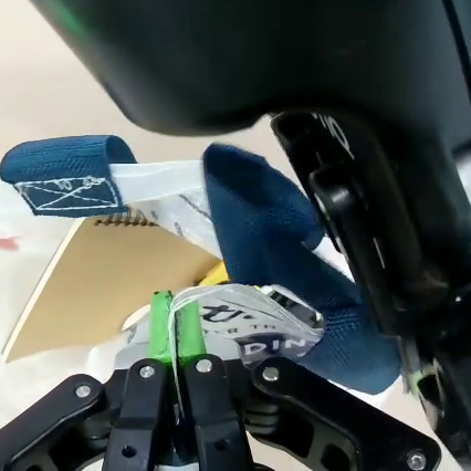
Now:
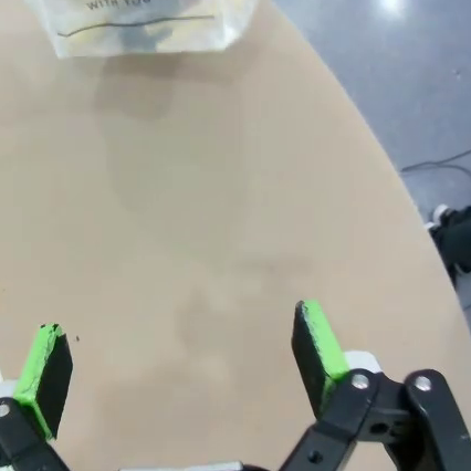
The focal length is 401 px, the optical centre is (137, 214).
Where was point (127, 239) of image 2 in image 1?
hidden
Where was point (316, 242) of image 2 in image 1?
hidden
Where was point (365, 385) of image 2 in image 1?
on the gripper
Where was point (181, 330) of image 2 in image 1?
out of view
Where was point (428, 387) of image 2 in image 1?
on the gripper
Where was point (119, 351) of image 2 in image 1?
out of view
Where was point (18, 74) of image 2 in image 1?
out of view
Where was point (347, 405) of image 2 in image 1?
on the gripper
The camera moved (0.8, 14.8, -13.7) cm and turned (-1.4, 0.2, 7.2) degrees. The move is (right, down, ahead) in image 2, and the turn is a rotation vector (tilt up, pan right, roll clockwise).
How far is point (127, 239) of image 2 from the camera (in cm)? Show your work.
Same point in image 1: hidden, so can't triangulate
Depth ≈ 50.6 cm
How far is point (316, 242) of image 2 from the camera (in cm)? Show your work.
Same point in image 1: hidden, so can't triangulate
Depth ≈ 44.7 cm
